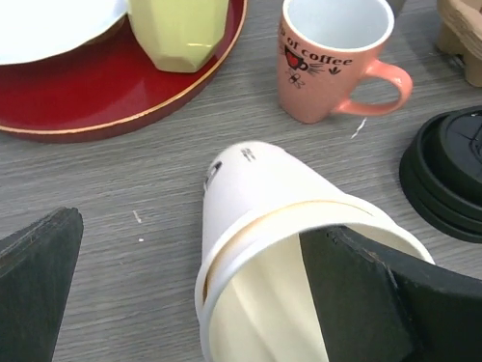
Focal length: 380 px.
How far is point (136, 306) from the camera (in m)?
0.239
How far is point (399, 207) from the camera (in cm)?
26.6
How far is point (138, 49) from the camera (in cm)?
34.2
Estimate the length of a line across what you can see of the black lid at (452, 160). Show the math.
Real span ≈ 8.3 cm
Edges: (452, 113), (452, 236)
Span in the image = 236 - 113 = 123 px
